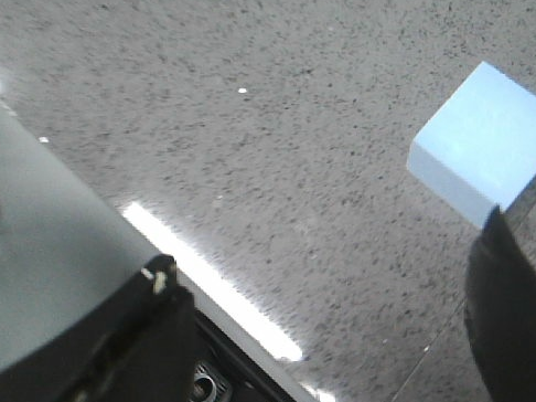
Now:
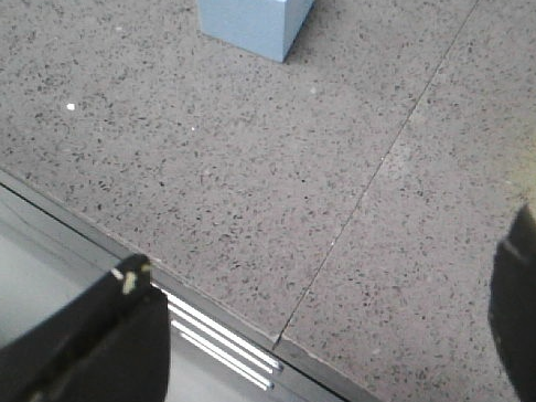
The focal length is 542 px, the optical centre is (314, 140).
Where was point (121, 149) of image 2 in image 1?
[238, 221]
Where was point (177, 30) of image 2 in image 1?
[297, 95]
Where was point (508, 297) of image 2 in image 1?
on the gripper
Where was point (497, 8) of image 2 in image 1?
out of view
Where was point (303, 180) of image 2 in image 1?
[407, 275]
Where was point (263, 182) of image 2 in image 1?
[366, 272]
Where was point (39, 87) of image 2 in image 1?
[170, 150]
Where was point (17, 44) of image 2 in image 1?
[154, 104]
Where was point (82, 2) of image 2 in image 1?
[212, 61]
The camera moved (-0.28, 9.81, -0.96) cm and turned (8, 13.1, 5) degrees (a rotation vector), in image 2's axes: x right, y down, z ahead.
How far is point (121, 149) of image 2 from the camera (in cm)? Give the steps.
In image 1: (238, 221)
Lens distortion: small
With the camera's turn undone = (238, 221) rotated by (-8, -13.1, -5) degrees = (112, 321)
Disparity in y = 321 - 149 = 172 px
Pixels from centre = 321 - 140 = 181 px
Depth = (focal length · move down - pixels from centre · move ahead) / disparity = (542 · 9.81 - 181 · (-0.96)) / 172 = (5317.02 - (-173.76)) / 172 = 5490.78 / 172 = 31.9 cm
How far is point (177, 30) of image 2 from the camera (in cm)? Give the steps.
In image 1: (297, 95)
Lens distortion: small
With the camera's turn undone = (297, 95) rotated by (-8, -13.1, -5) degrees = (169, 178)
Disparity in y = 178 - 30 = 148 px
Pixels from centre = 178 - 140 = 38 px
Depth = (focal length · move down - pixels from centre · move ahead) / disparity = (542 · 9.81 - 38 · (-0.96)) / 148 = (5317.02 - (-36.48)) / 148 = 5353.5 / 148 = 36.2 cm
